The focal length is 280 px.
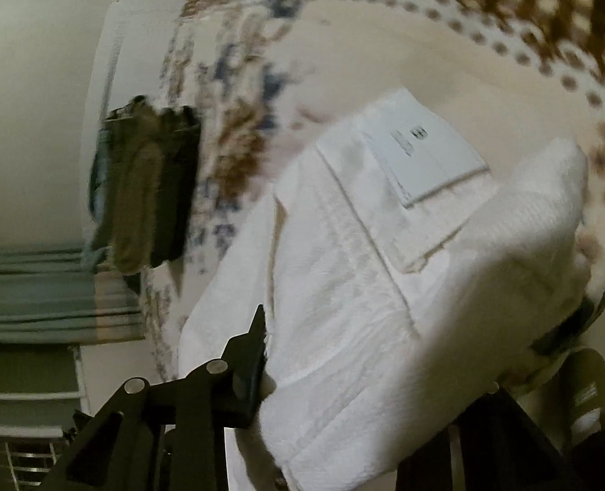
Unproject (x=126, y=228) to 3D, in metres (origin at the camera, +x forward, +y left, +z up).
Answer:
(0.541, 0.397, 0.037)

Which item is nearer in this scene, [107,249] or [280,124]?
[280,124]

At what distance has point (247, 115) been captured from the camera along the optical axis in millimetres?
384

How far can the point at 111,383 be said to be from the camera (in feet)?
4.26

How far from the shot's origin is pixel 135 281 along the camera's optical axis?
1539mm

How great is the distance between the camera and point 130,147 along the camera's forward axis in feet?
1.55

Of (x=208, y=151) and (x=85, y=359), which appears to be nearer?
(x=208, y=151)

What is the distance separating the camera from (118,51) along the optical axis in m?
1.08

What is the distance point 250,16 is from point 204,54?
0.27 metres

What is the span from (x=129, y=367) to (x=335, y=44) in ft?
6.41

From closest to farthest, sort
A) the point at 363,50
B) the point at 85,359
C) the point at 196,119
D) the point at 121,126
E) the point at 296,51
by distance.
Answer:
the point at 363,50
the point at 296,51
the point at 121,126
the point at 196,119
the point at 85,359

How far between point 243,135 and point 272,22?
0.647 feet

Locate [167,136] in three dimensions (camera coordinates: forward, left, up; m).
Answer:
(0.520, 0.292, 0.233)

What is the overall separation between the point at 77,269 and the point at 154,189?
1.92 m

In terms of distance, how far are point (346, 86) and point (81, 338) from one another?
78.04 inches

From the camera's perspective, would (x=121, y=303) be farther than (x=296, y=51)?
Yes

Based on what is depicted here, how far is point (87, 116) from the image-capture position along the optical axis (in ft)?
4.13

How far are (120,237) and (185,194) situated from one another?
0.601 feet

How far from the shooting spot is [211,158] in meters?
0.50

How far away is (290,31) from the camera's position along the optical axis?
299mm

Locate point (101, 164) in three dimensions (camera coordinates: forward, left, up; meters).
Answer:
(0.465, 0.427, 0.169)

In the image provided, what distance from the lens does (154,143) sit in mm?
505

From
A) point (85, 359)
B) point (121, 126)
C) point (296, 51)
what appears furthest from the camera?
point (85, 359)
